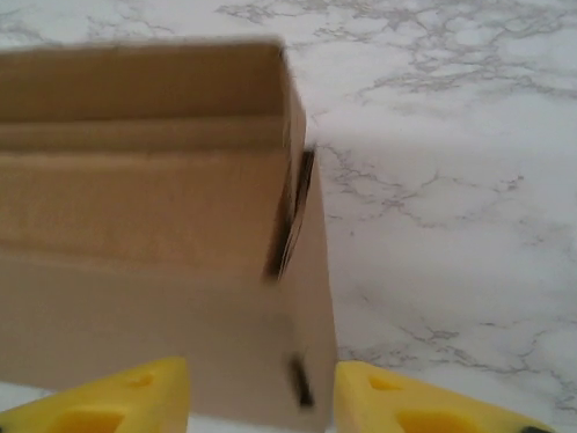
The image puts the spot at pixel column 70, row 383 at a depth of 25.2 cm.
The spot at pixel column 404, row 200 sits 32.1 cm from the camera.
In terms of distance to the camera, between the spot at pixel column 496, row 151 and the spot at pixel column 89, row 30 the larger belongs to the spot at pixel column 89, row 30.
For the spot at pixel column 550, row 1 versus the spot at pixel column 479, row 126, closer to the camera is the spot at pixel column 479, row 126.
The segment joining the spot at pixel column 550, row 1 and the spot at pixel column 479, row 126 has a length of 16.2 cm.
